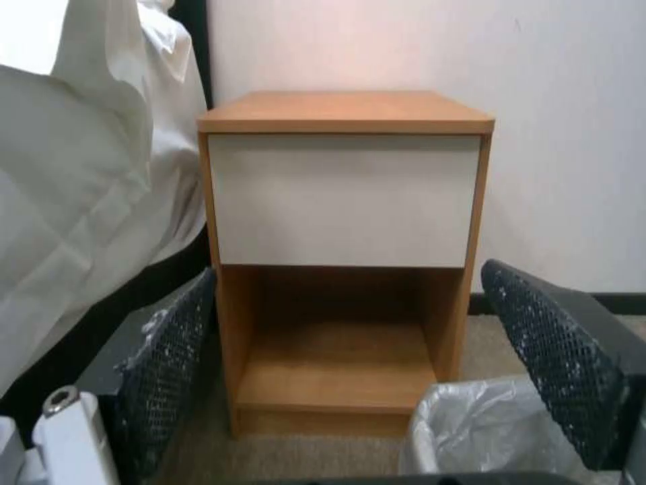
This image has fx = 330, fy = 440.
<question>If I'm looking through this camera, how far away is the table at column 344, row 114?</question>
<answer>I'd estimate 463 millimetres.</answer>
